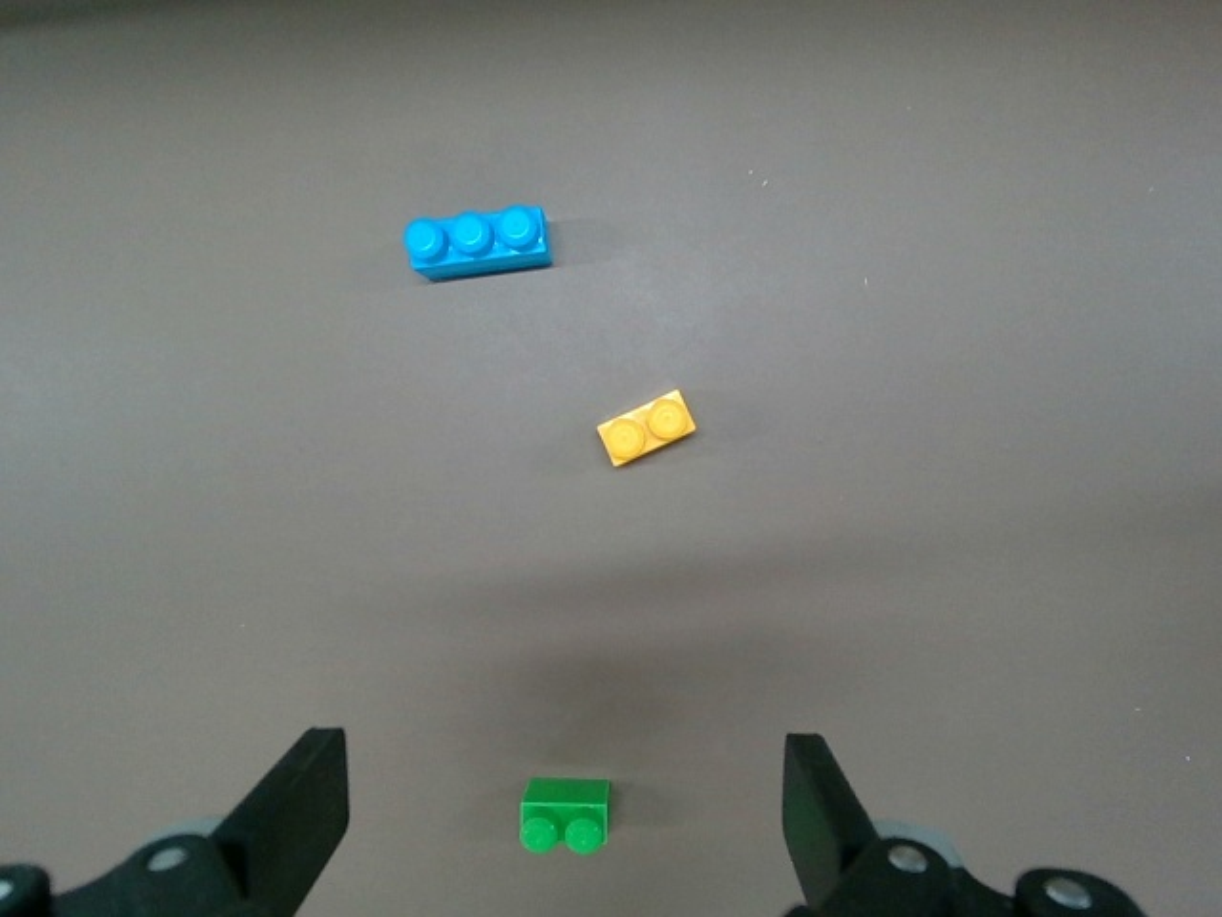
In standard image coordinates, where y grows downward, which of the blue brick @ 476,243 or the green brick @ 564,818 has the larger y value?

the green brick

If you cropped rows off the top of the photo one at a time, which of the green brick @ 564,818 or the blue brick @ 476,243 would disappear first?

the blue brick

